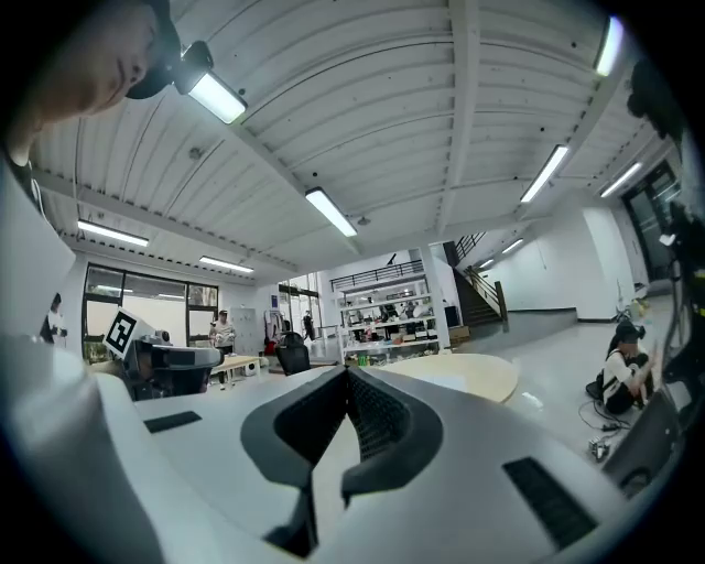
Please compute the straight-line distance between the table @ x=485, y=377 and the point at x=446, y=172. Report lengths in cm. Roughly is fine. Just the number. 242
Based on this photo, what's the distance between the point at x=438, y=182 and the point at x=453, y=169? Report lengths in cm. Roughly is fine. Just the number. 42
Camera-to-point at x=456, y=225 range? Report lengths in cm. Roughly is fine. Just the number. 329
